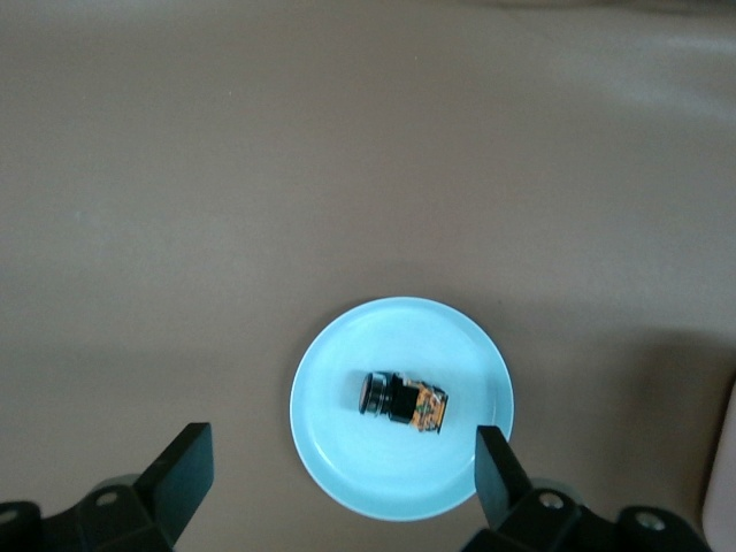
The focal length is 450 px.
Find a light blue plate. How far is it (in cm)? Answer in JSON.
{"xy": [386, 470], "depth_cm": 38.4}
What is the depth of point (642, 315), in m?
0.396
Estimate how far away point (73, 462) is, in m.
0.376
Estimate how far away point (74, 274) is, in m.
0.375
